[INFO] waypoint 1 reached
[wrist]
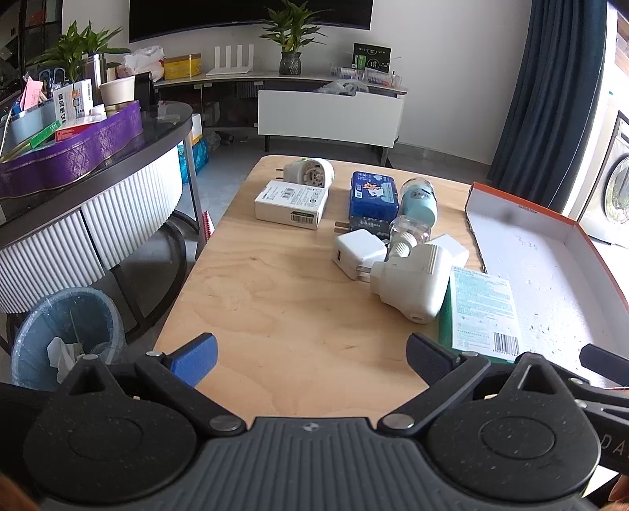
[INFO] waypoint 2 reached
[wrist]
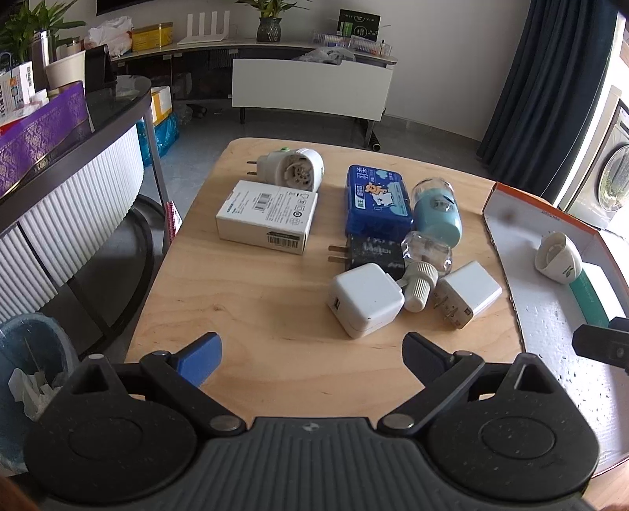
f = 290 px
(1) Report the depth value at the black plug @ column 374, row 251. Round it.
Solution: That's 22 cm.
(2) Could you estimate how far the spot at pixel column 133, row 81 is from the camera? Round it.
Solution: Somewhere near 43 cm.
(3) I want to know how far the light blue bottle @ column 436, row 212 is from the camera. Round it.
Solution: Depth: 24 cm.
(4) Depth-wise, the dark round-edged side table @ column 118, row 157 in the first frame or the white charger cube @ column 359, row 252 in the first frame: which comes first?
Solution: Going with the white charger cube.
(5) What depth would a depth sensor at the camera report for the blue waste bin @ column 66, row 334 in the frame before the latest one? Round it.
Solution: That's 38 cm.
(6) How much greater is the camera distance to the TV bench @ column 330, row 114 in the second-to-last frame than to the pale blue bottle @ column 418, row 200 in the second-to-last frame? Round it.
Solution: My estimate is 76 cm.
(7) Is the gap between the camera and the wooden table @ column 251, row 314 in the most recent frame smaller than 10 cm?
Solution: no
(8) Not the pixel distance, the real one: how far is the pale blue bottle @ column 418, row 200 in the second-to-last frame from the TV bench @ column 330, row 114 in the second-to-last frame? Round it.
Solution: About 94 cm apart.
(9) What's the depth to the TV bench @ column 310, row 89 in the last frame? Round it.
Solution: Close to 94 cm.
